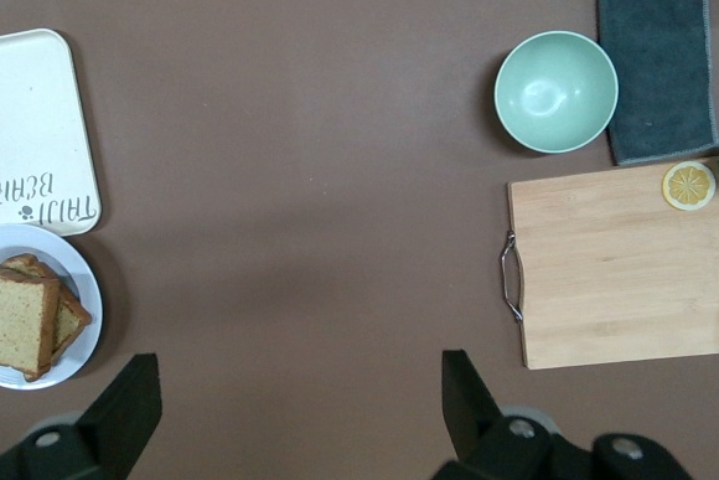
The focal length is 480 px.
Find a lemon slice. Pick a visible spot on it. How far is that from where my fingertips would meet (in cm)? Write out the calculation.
Where the fingertips would meet: pixel (302, 358), depth ≈ 16.4 cm
Lemon slice: pixel (691, 182), depth ≈ 56.2 cm
Forward = object depth − fingertip depth = 56.2 − 16.4 = 39.8 cm
Right of the fingertips ≈ 43.3 cm
Down from the fingertips ≈ -6.1 cm
Distance = √(forward² + right² + down²) = √(39.8² + 43.3² + (-6.1)²) = 59.1 cm
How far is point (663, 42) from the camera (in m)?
0.563
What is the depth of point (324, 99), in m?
0.595
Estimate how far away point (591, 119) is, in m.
0.542
